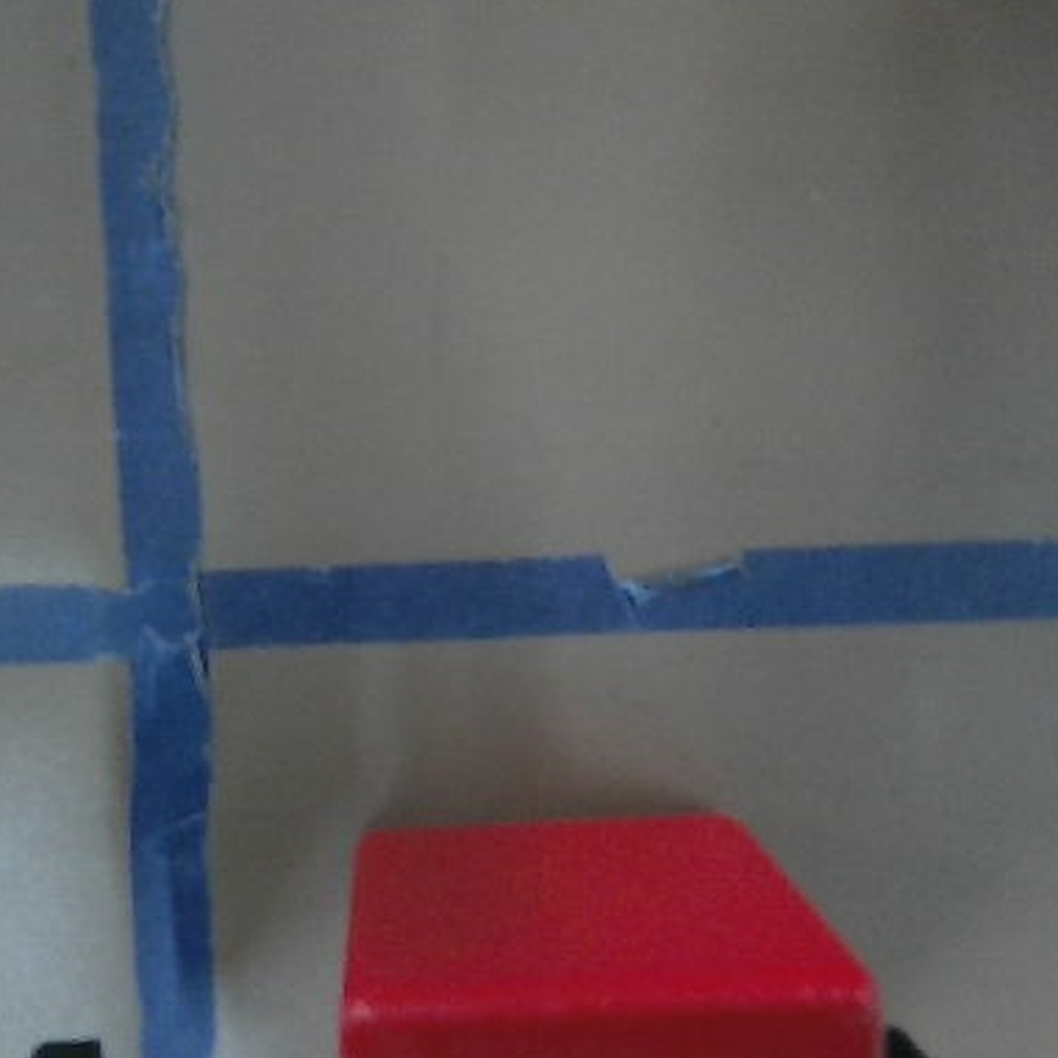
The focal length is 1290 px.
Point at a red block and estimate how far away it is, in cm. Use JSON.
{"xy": [612, 1034], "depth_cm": 11.5}
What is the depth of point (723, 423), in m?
0.154
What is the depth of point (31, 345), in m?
0.155
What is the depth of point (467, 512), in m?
0.157
